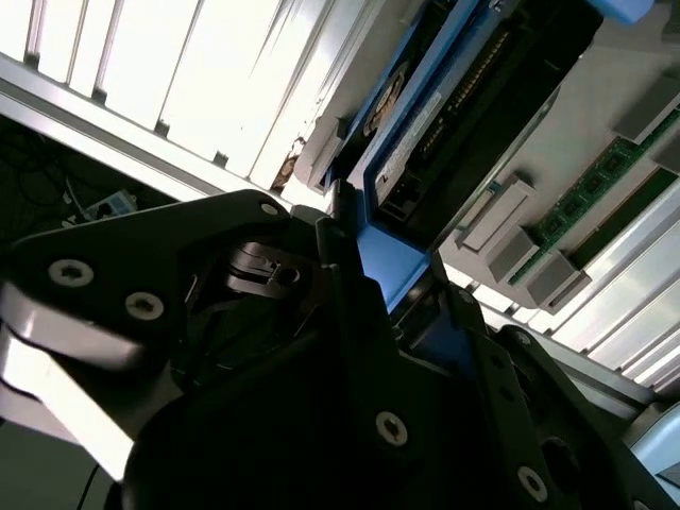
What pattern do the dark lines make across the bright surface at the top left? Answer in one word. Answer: Stripes
I'm trying to figure out how much farther back the surface at (111, 177) is than the tray at (499, 223). Any idea (m)? Answer: About 0.891 m.
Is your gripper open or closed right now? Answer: It looks mostly closed, with its fingers around part of a blue-framed object.
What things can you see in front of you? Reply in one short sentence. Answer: I can see my black gripper, a blue-framed device with a black slot, green circuit sticks in grey holders, and a ridged metallic surface.
